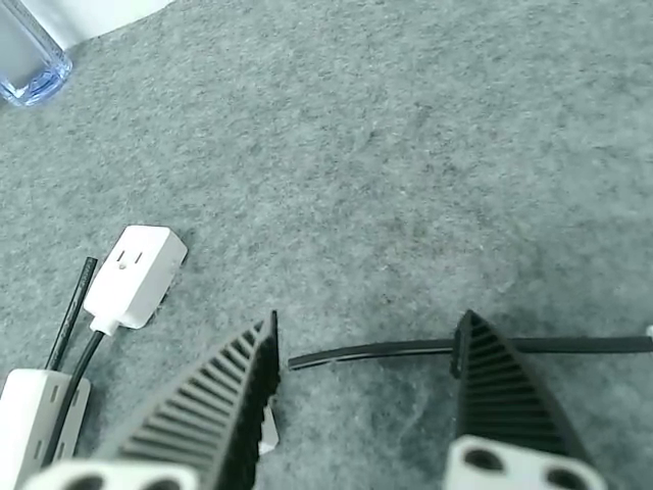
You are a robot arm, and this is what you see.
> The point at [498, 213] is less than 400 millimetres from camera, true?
Yes
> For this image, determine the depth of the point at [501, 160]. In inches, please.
Maybe 8.4 inches.
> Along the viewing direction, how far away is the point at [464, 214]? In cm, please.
I'd say 20.4 centimetres.
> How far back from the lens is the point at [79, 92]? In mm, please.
Roughly 353 millimetres.
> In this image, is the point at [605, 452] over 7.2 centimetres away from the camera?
Yes
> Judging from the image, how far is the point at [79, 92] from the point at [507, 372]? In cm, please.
About 36.9 centimetres apart.
